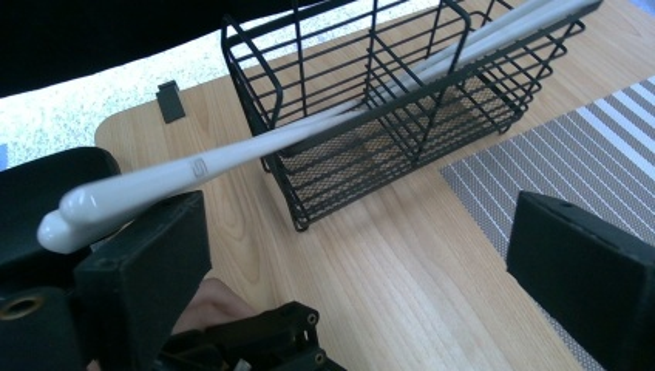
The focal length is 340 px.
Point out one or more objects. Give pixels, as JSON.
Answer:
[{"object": "black wire basket", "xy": [371, 116]}]

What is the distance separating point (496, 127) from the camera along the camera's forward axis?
0.867 ft

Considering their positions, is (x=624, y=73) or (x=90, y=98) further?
(x=90, y=98)

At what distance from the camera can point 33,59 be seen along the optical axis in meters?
0.913

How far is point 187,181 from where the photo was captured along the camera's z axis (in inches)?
3.13

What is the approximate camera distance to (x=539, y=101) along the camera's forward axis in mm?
318

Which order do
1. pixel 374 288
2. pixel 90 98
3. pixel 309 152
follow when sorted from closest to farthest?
pixel 374 288
pixel 309 152
pixel 90 98

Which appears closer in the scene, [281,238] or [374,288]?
[374,288]

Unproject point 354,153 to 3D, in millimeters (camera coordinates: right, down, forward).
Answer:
(24, -27, 294)

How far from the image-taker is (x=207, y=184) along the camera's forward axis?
0.288m

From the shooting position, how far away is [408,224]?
261mm

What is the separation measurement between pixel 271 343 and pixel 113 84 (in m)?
1.425

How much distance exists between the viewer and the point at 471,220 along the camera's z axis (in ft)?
0.856

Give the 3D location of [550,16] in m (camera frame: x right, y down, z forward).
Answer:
(0.127, -0.096, 0.189)

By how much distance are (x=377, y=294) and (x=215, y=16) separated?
3.649 feet

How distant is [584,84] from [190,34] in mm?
1091

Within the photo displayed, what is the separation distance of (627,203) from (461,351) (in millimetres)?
182

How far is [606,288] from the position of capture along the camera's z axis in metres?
0.064
